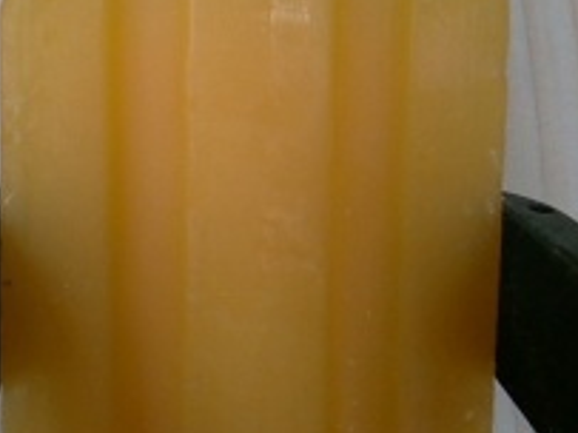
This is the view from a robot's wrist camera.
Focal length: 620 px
Camera-to-ribbed yellow bar at (249, 186) range? Use a full sentence. Not visible? Then just say 'unknown'.
The camera is separated from the ribbed yellow bar at (249, 186) by 7.6 centimeters.
Checking: how far is the spot at pixel (143, 252) from the spot at pixel (226, 428)? Use a full sentence.
The straight-line distance between the spot at pixel (143, 252) and the spot at pixel (226, 428) is 2.4 centimeters.
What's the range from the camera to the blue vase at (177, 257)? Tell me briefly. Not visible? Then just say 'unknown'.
unknown
